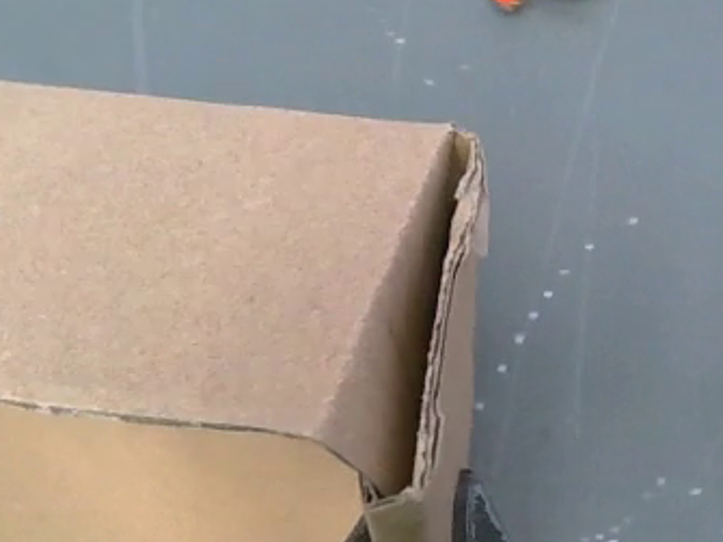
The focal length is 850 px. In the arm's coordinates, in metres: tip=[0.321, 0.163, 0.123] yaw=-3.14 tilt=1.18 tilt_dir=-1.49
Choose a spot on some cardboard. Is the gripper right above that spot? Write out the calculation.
Cardboard: at (108, 353)
Going straight down, the gripper lands at: (436, 495)
Offset right in the image: about -0.022 m
Offset up in the image: about 0.004 m
Image right, in the arm's axes = (cos(yaw), sin(yaw)) = (cos(-3.14), sin(-3.14)) = (-1.000, -0.002)
Image up, in the arm's axes = (-sin(yaw), cos(yaw)) = (0.002, -1.000)
Move = offset right * image right + offset up * image up = -0.022 * (-1.000, -0.002) + 0.004 * (0.002, -1.000) = (0.022, -0.004) m
New position = tip + move = (0.321, 0.163) + (0.022, -0.004) = (0.343, 0.159) m
Distance to move = sqrt(0.022^2 + (-0.004)^2) = 0.022 m
Lined up (within 0.02 m)? 0.022 >= 0.02, so no
